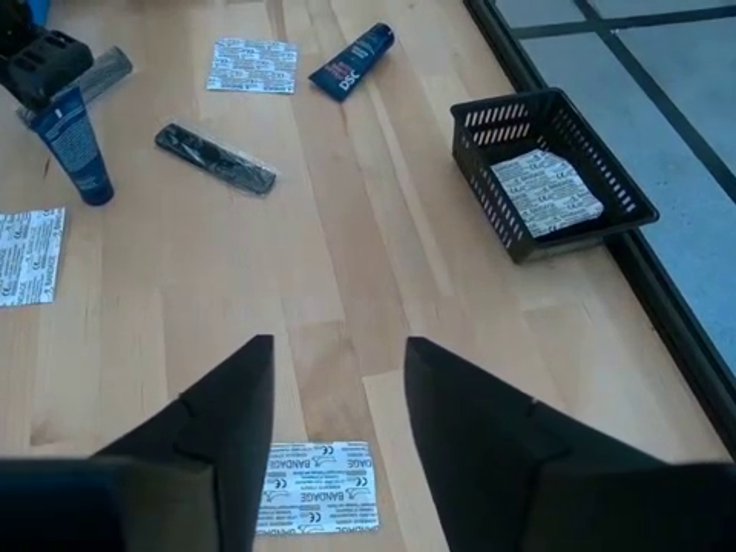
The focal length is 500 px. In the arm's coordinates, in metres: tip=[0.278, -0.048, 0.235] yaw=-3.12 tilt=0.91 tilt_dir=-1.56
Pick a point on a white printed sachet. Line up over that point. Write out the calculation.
White printed sachet: pixel (316, 489)
Going straight down, the gripper lands at: (309, 502)
Offset right in the image ~ 0.005 m
Offset up in the image ~ 0.008 m
Image right, in the arm's axes = (cos(yaw), sin(yaw)) = (cos(-3.12), sin(-3.12)) = (-1.000, -0.022)
Image up, in the arm's axes = (-sin(yaw), cos(yaw)) = (0.022, -1.000)
Move = offset right * image right + offset up * image up = 0.005 * (-1.000, -0.022) + 0.008 * (0.022, -1.000) = (-0.005, -0.008) m
Target = tip + move = (0.278, -0.048) + (-0.005, -0.008) = (0.273, -0.056) m
Distance to move = sqrt((-0.005)**2 + (-0.008)**2) = 0.009 m
Lined up already (within 0.02 m)? 0.009 < 0.02, so yes
